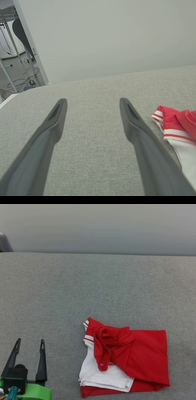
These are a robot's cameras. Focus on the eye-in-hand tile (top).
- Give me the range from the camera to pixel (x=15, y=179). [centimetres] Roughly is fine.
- The depth is 5 cm.
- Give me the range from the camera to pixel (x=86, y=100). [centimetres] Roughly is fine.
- The depth is 36 cm.
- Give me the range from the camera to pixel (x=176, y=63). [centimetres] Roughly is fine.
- The depth is 68 cm.
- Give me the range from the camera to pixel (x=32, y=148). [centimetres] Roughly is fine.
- The depth is 6 cm.
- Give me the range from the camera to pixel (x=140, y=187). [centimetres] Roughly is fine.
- The depth is 19 cm.
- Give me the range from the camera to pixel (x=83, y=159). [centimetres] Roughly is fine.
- The depth is 23 cm.
